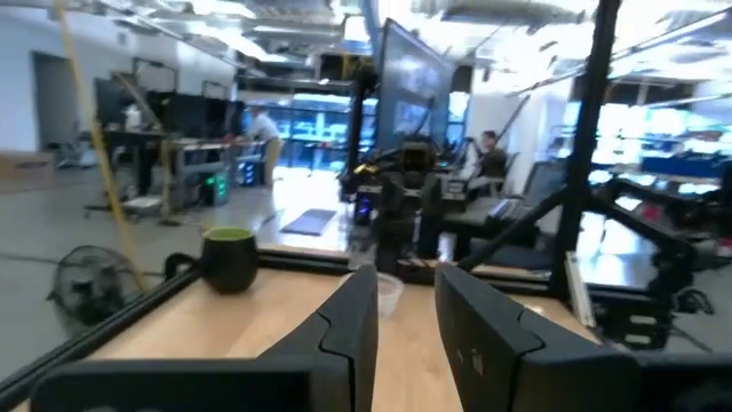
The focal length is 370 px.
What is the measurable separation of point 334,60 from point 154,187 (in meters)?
2.915

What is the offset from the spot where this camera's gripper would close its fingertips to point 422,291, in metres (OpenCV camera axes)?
(0.097, 0.144, 0.635)

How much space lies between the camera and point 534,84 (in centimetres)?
482.6

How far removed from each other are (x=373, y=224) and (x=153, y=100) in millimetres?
4446

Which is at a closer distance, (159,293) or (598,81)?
(159,293)

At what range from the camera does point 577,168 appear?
71.4cm

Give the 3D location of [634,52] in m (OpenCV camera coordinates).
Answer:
(3.000, -1.784, 4.140)

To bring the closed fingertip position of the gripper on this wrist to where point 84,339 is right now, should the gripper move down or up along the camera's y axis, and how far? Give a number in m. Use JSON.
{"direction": "down", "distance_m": 0.142}

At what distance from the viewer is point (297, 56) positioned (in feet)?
17.519

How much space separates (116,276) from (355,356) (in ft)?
6.203

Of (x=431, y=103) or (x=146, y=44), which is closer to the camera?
(x=431, y=103)

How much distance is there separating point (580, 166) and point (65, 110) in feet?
21.278

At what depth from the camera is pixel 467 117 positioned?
16.501 feet

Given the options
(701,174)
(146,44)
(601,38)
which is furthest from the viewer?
(146,44)

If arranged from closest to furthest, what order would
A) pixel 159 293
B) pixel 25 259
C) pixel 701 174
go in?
pixel 159 293 < pixel 25 259 < pixel 701 174

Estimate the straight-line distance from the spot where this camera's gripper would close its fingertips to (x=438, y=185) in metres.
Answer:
0.506

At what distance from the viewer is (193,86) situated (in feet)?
16.707

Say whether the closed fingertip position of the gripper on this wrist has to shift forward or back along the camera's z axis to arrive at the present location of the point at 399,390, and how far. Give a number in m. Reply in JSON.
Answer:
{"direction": "forward", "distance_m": 0.332}

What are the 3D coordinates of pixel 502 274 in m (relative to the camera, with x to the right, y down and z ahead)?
(0.301, 0.145, 0.833)

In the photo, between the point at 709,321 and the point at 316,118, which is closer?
the point at 709,321

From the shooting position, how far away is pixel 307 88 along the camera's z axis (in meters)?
5.298

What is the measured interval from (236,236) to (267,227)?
364.2 cm

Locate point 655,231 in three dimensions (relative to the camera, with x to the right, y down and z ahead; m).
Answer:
(0.603, 0.046, 0.770)

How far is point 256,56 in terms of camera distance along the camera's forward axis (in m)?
5.327

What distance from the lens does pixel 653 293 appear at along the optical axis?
76.4 cm

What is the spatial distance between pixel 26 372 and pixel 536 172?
2550 mm

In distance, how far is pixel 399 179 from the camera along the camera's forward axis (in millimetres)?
610
